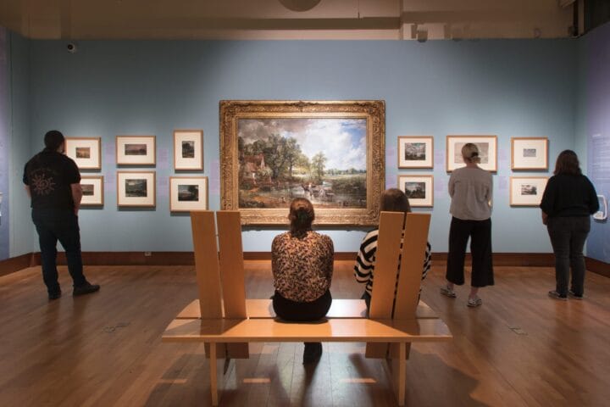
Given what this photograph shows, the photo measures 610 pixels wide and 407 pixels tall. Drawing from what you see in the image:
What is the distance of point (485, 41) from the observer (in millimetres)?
10828

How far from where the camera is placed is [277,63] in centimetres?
1091

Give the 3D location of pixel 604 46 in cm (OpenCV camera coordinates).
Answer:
(581, -305, 975)

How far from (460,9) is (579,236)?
19.0 feet

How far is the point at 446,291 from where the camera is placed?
8016 mm

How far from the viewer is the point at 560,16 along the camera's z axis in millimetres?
10797

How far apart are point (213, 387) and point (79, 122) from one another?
8.70 m

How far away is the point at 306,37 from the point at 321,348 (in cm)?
767

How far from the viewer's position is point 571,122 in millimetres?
10797

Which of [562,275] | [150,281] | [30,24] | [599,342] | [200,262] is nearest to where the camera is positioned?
[200,262]

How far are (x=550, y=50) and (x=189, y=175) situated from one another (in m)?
8.25

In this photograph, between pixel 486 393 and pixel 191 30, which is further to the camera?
pixel 191 30

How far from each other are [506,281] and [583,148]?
3.61 metres

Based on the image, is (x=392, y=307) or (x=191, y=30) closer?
(x=392, y=307)

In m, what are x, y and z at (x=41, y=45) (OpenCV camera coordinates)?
(-5.74, -3.45, 10.97)

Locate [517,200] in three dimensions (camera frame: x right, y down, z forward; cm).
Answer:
(456, -6, 1080)

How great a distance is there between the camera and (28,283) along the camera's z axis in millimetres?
8984

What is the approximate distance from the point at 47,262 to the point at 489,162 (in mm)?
8683

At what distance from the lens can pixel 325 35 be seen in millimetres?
10984

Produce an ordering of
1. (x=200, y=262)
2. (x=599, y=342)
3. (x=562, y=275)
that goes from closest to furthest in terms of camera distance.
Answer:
(x=200, y=262) < (x=599, y=342) < (x=562, y=275)

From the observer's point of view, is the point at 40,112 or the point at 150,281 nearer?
the point at 150,281

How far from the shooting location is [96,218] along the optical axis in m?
11.0

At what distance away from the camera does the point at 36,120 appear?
36.1 feet
